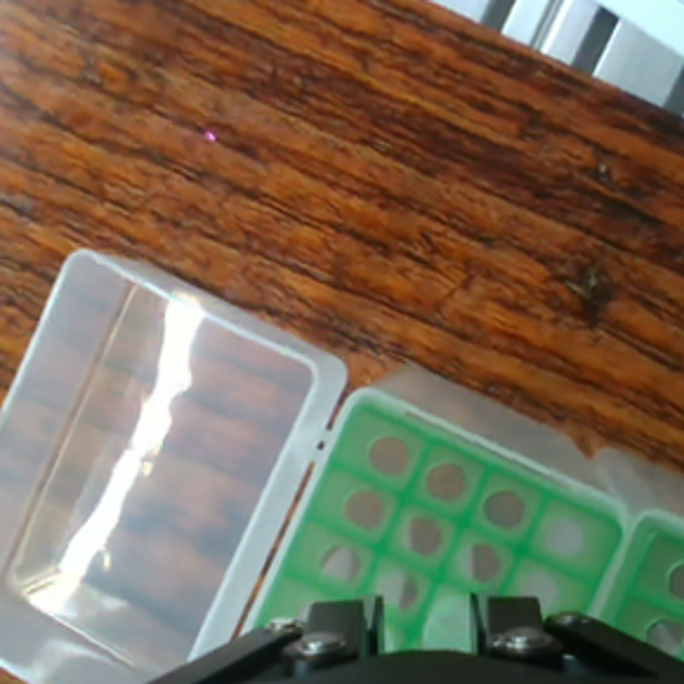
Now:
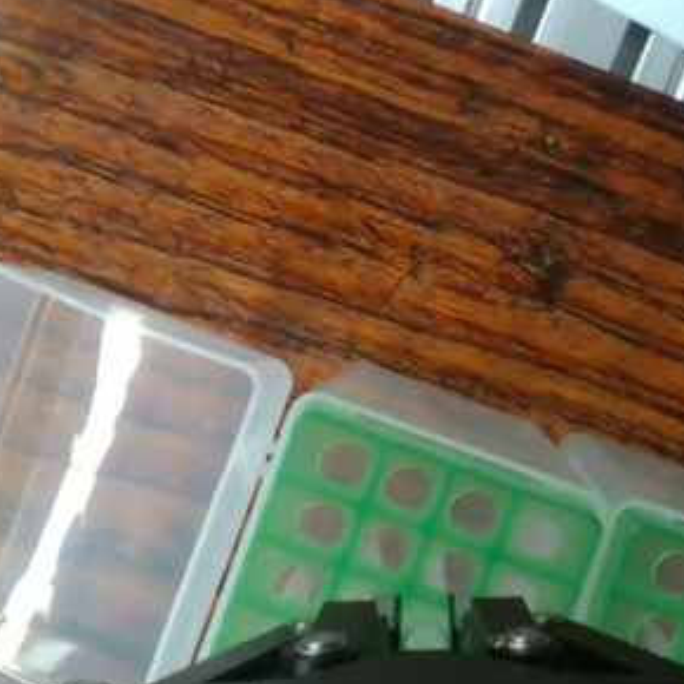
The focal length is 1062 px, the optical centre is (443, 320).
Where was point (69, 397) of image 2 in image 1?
[141, 379]
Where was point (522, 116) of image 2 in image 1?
[577, 144]
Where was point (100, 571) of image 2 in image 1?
[156, 542]
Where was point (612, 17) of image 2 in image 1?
[669, 56]
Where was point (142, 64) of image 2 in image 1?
[228, 74]
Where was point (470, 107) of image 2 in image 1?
[529, 132]
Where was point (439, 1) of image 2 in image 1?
[507, 32]
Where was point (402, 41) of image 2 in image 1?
[469, 67]
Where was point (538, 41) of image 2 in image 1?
[598, 75]
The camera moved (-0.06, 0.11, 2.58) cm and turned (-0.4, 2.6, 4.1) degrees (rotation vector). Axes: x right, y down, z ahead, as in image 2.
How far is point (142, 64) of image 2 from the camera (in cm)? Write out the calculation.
Match in image 1: (228, 74)
Lens distortion: small
Without the rotation = (228, 74) rotated by (0.4, -2.6, -4.1) degrees = (159, 81)
Disparity in x = 159 − 142 = 17 px
Pixels from centre = 159 − 443 = -284 px
Depth = (focal length × move right − pixels from centre × move ahead) / disparity = (1062 × (-0.06) − (-284) × 2.58) / 17 = (-63.72 − (-732.72)) / 17 = 669 / 17 = 39.4 cm
